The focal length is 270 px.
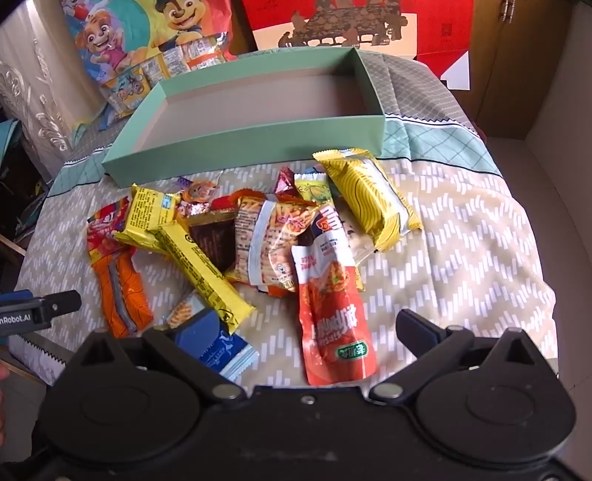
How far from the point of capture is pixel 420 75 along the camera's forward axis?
42.2cm

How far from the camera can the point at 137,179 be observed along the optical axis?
33.6 cm

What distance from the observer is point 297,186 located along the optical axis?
0.244 meters

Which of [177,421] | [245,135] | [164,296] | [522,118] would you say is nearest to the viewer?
[177,421]

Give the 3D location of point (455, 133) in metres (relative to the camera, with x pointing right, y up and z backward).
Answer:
(0.213, 0.158, -0.329)

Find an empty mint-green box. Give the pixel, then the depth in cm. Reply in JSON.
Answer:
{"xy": [236, 144], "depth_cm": 30.0}

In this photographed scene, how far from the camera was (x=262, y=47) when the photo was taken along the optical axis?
481 mm

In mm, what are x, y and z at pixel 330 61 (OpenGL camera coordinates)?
(44, 324, -411)

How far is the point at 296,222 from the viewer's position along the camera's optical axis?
0.224 meters

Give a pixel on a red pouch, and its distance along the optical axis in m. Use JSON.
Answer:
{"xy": [333, 315], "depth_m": 0.207}

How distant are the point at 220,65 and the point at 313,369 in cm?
49.9

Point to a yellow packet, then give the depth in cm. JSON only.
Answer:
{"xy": [370, 195], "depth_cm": 23.8}

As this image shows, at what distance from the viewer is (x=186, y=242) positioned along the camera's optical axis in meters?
0.240

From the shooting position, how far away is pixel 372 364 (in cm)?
19.4

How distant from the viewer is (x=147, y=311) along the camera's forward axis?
0.796 ft

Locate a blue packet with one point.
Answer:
(218, 348)

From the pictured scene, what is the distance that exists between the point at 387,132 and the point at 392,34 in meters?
0.339

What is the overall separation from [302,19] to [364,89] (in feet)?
0.859

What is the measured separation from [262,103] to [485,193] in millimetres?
353

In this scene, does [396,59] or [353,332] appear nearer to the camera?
[353,332]
